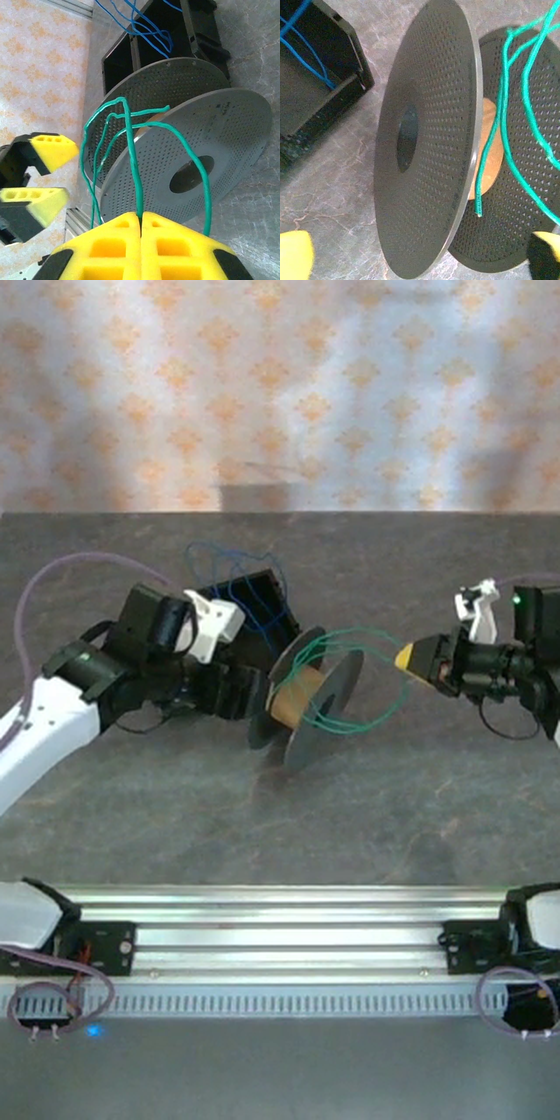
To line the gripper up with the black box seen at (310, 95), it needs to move 0.119 m to the left.
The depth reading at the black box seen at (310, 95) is 0.274 m.
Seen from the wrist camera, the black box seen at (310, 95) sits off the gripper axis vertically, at 0.010 m up.
